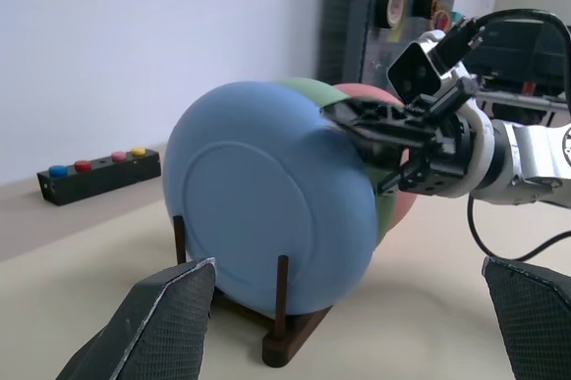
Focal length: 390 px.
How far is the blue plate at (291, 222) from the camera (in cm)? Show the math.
Actual size ≈ 17.1 cm
Endpoints: (190, 107), (350, 289)
Size in the image = √((350 − 190)² + (289 − 107)²) = 242 px
Depth = focal length × actual size / size in the image = 390 × 17.1 / 242 = 27.6 cm
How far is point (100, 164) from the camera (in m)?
0.558
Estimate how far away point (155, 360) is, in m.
0.067
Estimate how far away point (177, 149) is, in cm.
28.4
